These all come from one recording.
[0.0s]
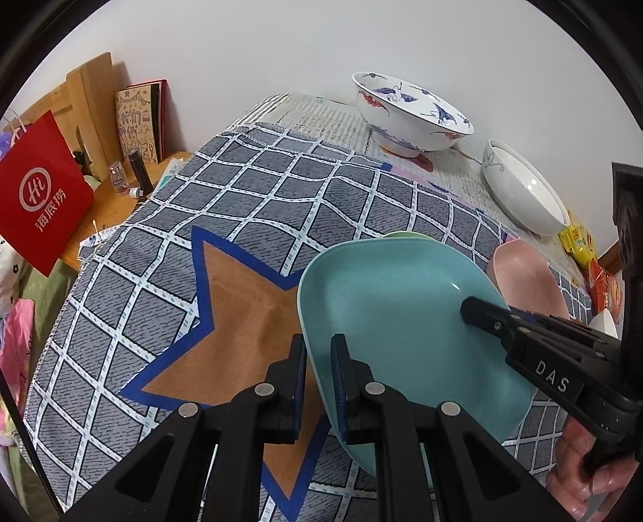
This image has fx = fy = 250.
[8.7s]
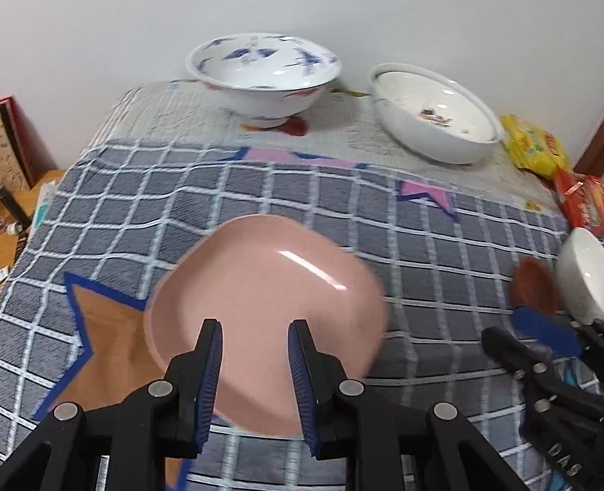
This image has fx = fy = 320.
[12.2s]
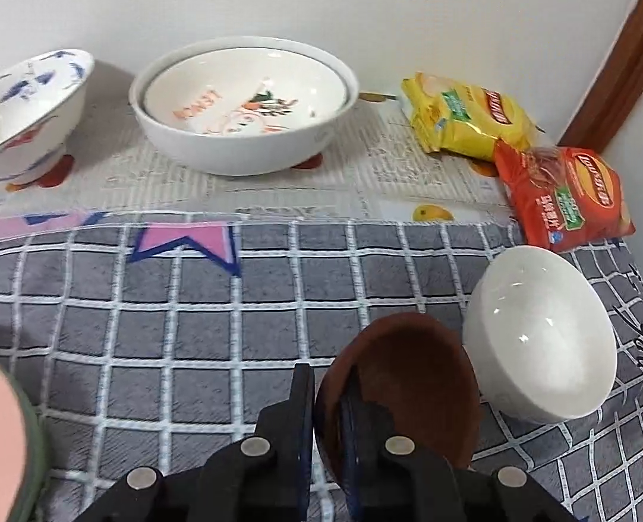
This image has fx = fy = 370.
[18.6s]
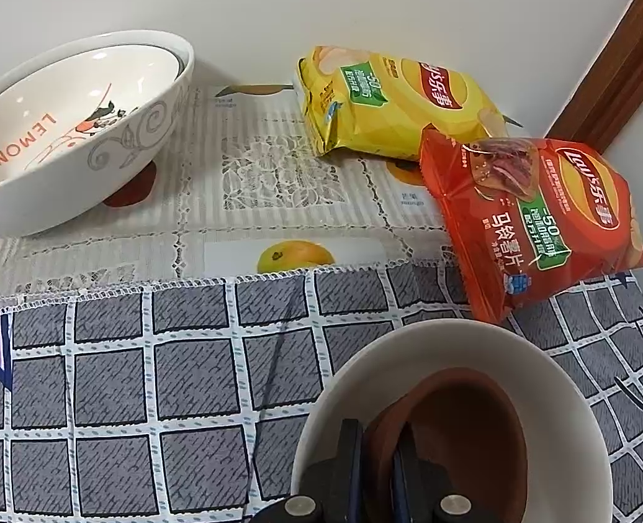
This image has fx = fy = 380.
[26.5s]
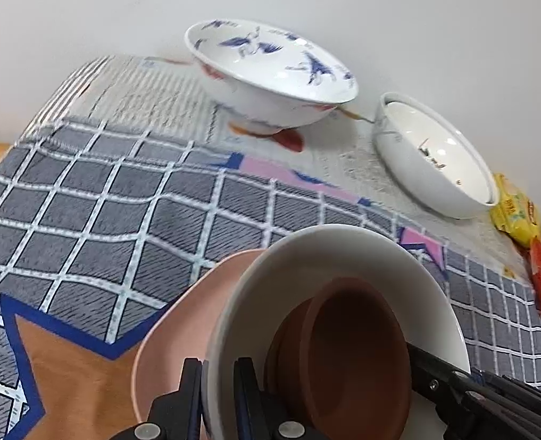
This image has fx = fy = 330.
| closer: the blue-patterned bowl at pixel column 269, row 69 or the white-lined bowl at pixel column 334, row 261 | The white-lined bowl |
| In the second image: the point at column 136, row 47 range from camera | 36.7 cm |
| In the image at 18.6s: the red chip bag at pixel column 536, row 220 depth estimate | 18.8 cm |
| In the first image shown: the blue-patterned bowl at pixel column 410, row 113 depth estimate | 20.5 cm |
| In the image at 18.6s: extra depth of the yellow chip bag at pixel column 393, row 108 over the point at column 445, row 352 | 10.9 cm |
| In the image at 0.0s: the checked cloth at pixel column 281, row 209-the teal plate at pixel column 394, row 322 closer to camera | The teal plate |
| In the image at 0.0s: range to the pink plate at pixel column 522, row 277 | 21.6 cm |
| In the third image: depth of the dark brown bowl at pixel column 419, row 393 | 12.5 cm |
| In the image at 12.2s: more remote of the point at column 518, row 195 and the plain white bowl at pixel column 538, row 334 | The point at column 518, row 195 |
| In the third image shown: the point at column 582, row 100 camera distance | 45.2 cm |
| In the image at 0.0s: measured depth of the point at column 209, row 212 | 17.9 cm |
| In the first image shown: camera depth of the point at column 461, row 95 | 27.9 cm |
